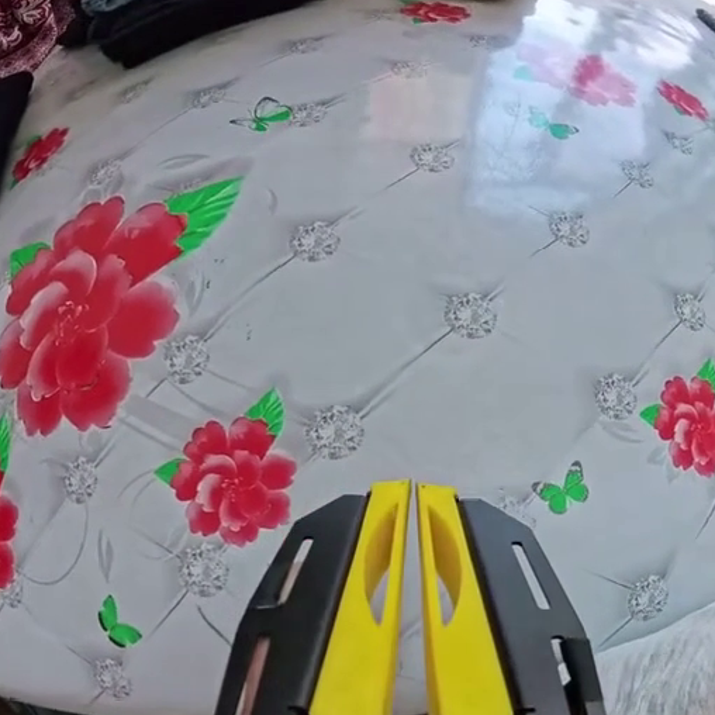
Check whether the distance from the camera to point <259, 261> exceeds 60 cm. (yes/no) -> no
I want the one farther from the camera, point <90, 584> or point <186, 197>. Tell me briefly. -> Point <186, 197>, it's more distant.
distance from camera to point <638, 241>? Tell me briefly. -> 25.3 cm or so.
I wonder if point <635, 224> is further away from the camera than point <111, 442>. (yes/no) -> yes
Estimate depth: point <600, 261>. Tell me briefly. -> The depth is 24.7 cm.
